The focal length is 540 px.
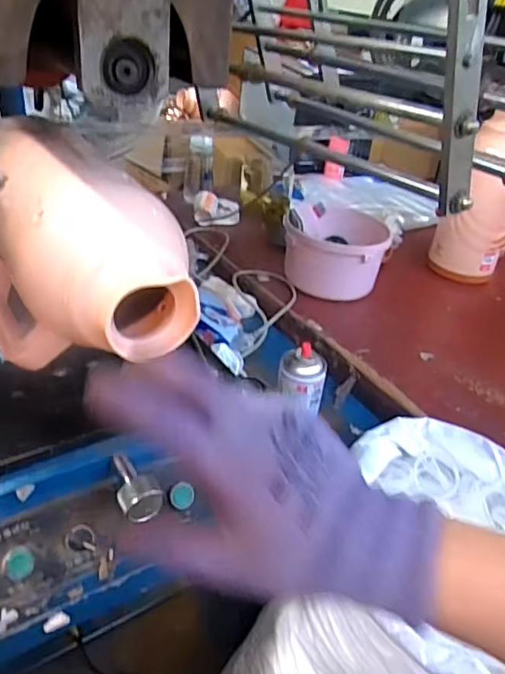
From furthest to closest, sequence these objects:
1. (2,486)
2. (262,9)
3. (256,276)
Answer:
(256,276) > (262,9) > (2,486)

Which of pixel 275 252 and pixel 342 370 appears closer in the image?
pixel 342 370

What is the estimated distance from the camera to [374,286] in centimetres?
107.8

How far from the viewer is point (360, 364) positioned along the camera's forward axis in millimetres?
895

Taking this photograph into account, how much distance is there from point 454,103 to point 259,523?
0.32 m

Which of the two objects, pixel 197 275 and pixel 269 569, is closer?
pixel 269 569

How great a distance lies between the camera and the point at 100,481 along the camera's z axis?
1.912ft

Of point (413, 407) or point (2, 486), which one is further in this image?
point (413, 407)

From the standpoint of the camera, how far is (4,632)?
1.742 feet

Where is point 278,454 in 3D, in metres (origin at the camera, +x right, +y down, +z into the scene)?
(0.012, 0.055, 0.254)

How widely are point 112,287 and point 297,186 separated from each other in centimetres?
108.0

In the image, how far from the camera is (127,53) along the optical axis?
33.4 cm

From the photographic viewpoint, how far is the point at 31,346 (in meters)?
0.46

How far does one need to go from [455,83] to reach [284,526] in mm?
321

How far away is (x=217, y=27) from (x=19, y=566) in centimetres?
51.1

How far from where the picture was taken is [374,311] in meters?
1.03

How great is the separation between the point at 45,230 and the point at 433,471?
570 mm

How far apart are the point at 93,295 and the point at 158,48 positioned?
0.556 ft

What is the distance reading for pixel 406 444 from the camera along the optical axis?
0.75 meters

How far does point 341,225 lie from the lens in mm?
1110

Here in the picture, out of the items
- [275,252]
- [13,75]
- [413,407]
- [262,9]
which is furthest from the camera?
[275,252]

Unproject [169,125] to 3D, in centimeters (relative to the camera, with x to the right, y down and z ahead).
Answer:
(-25.1, -63.9, 163.7)

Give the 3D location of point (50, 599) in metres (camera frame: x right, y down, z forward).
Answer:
(-0.204, 0.265, 0.554)
